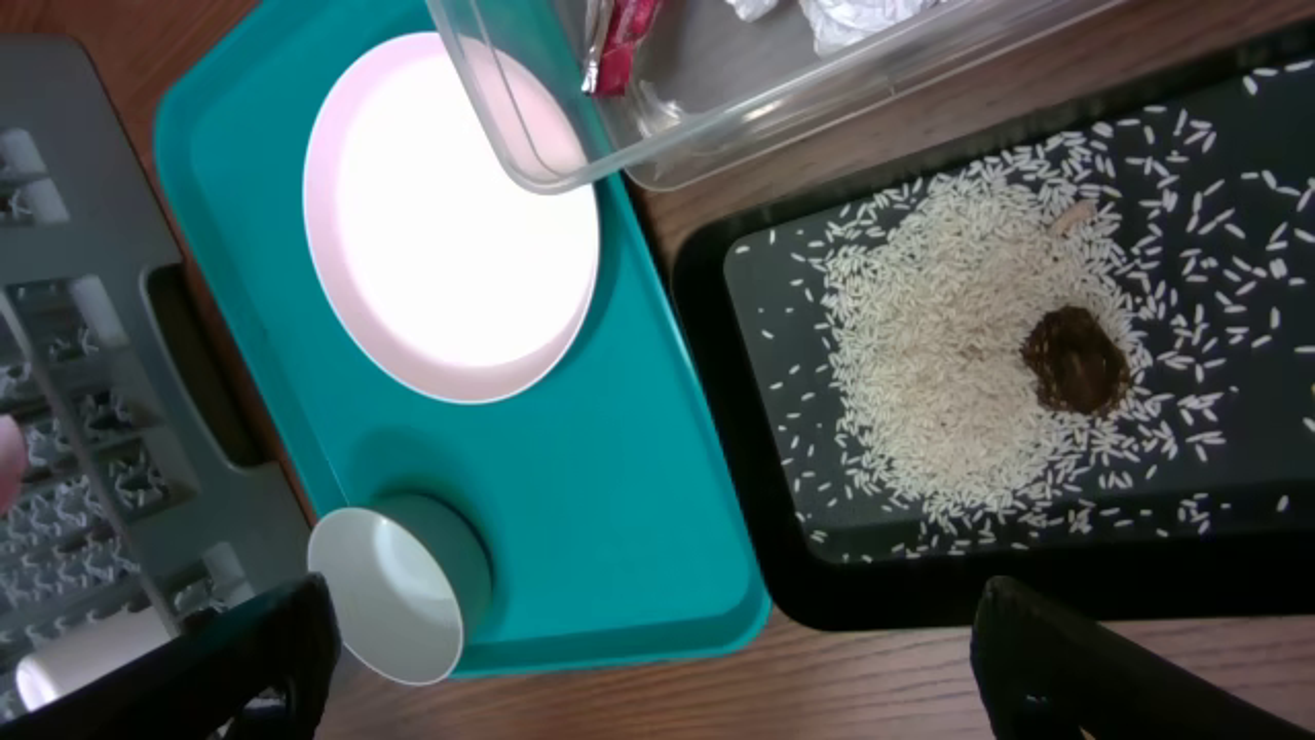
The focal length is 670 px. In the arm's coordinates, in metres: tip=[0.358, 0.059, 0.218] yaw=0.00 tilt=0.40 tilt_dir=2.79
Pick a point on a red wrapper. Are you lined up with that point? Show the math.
Red wrapper: at (619, 58)
Spot straight below the gripper: (844, 311)
Offset right in the picture ≈ -0.089 m
Offset up in the picture ≈ 0.101 m
Picture right, in the arm's axes = (cos(yaw), sin(yaw)) = (cos(0.00), sin(0.00)) = (1.000, 0.000)
Picture up, in the arm's axes = (-sin(yaw), cos(yaw)) = (0.000, 1.000)
Move = offset right × picture right + offset up × picture up = -0.089 × (1.000, 0.000) + 0.101 × (0.000, 1.000) = (-0.089, 0.101) m
Goal = tip + move = (0.358, 0.059) + (-0.089, 0.101) = (0.269, 0.160) m
Length of the move = √((-0.089)² + 0.101²) = 0.135 m
Lined up (within 0.02 m)? 0.135 ≥ 0.02, so no
